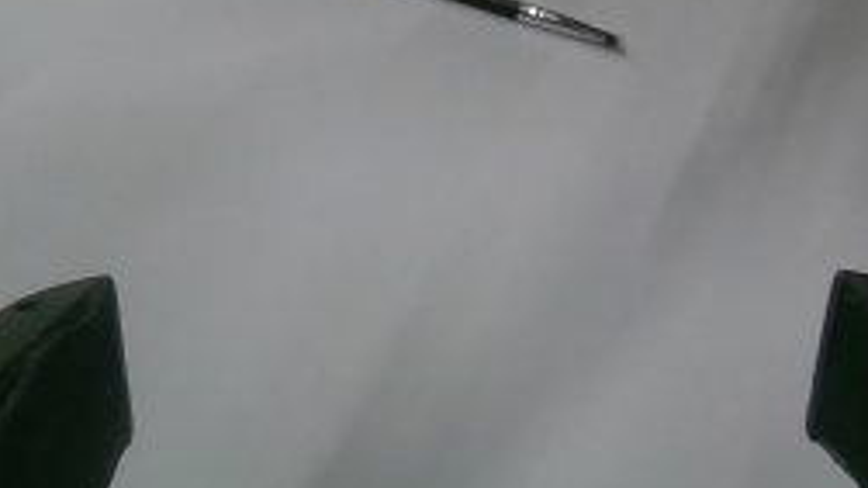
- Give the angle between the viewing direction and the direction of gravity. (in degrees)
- approx. 35°
